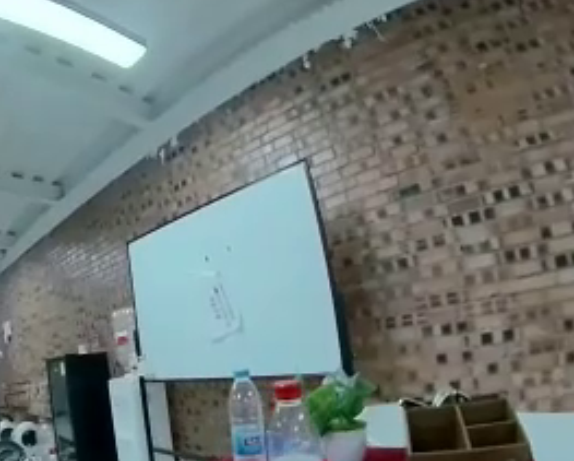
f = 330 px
**Question:** The spot at pixel (38, 374) is how far from the spot at pixel (177, 204) in feet? Digits only.
**Answer:** 9.4

**Question:** The spot at pixel (225, 14) is how far from the spot at pixel (289, 407) in feet? Digits only.
**Answer:** 7.7

**Question:** The spot at pixel (29, 298) is how far from the spot at pixel (380, 90) in feet? Digits only.
**Answer:** 13.4

**Question:** Please verify whether the lens is less than 2 feet from the spot at pixel (380, 90). Reply YES or NO.
**Answer:** NO

**Question:** Say the depth of the spot at pixel (29, 298). (in feet) Digits only.
**Answer:** 10.2

**Question:** How far from the camera would you say the spot at pixel (3, 254) is in feet? Digits only.
**Answer:** 12.1

**Question:** Report the depth value at the spot at pixel (38, 374). (in feet) Digits only.
**Answer:** 9.2

**Question:** Please tell me the depth of the spot at pixel (225, 14) as seen from the camera. (in feet) Digits only.
**Answer:** 6.7

